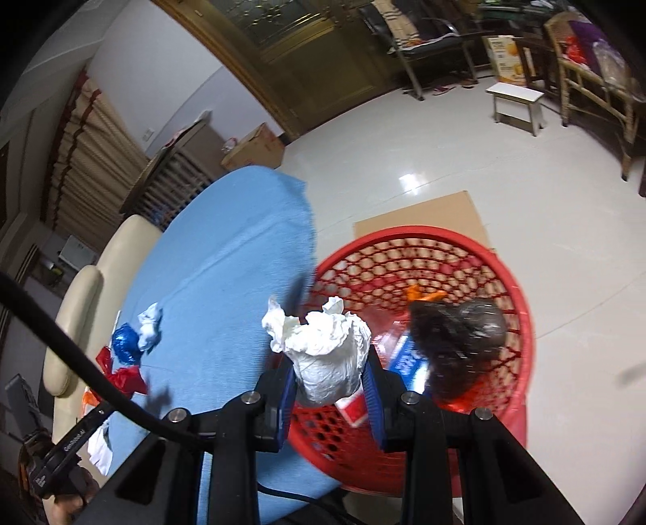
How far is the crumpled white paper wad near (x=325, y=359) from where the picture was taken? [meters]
It's roughly 0.095 meters from the lens.
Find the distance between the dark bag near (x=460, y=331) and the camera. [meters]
About 0.170 meters.
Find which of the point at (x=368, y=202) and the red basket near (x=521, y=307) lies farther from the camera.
I think the point at (x=368, y=202).
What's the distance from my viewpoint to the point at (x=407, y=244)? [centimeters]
Maybe 24.1 centimeters.
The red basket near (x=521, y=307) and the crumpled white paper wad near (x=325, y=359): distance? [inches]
approx 6.1 inches
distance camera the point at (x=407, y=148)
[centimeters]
That's 123.5 centimeters.
